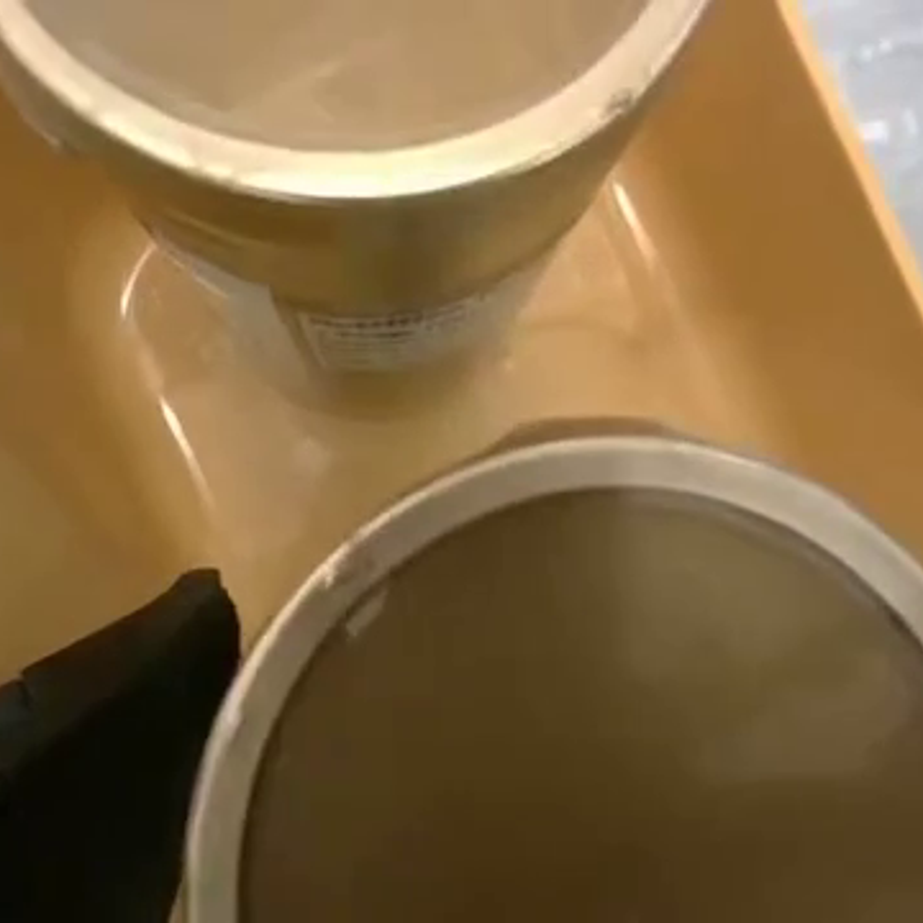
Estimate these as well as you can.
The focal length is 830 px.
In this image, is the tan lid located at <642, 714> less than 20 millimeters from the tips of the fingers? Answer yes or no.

no

